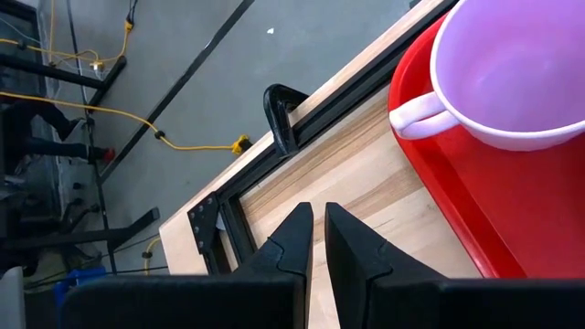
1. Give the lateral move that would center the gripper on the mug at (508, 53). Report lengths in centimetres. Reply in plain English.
To line the gripper up with the mug at (508, 53), it needs to move 13.5cm to the right.
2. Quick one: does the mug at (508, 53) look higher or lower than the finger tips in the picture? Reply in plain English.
The mug at (508, 53) is higher in the picture.
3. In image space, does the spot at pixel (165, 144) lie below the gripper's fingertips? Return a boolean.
False.
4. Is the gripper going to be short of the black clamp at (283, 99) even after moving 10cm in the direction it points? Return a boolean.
true
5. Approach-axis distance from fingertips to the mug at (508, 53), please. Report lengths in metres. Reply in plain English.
The fingertips would draw level with the mug at (508, 53) after a forward move of 0.118m.
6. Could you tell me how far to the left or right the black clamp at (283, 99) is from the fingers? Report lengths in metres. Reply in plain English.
The left-right offset of the black clamp at (283, 99) with respect to the end effector is 0.022m to the left.
